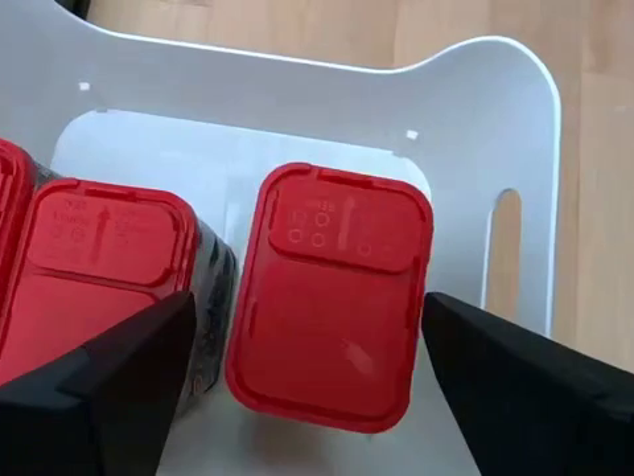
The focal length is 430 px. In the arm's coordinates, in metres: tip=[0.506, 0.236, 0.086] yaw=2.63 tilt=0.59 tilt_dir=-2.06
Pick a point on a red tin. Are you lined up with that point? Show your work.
Red tin: at (325, 296)
Going straight down, the gripper lands at: (308, 317)
Offset right in the image ≈ 0.004 m
Offset up in the image ≈ 0.005 m
Image right, in the arm's axes = (cos(yaw), sin(yaw)) = (cos(2.63), sin(2.63)) = (-0.872, 0.490)
Image up, in the arm's axes = (-sin(yaw), cos(yaw)) = (-0.490, -0.872)
Move = offset right × image right + offset up × image up = 0.004 × (-0.872, 0.490) + 0.005 × (-0.490, -0.872) = (-0.006, -0.002) m
Target = tip + move = (0.506, 0.236) + (-0.006, -0.002) = (0.500, 0.234) m
Length of the move = √((-0.006)² + (-0.002)²) = 0.006 m
Lined up (within 0.02 m)? 0.006 < 0.02, so yes
